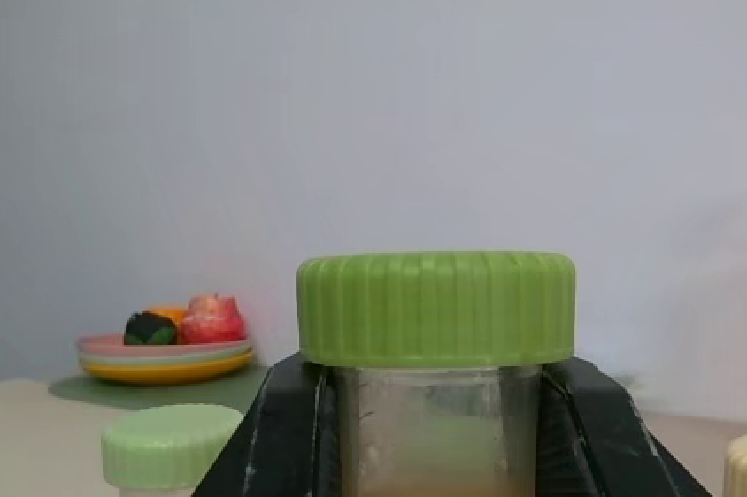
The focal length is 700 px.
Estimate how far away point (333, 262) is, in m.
0.080
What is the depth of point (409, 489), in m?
0.084
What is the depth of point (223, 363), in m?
0.772
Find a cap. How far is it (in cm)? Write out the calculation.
Position in the image: (446, 308)
Endpoints: (298, 309), (572, 309)
Size in pixels = 572 - 298 = 274 px
True size ~ 3.2 cm
Distance from the camera = focal length * true size / size in pixels = 700 * 3.2 / 274 = 8.2 cm
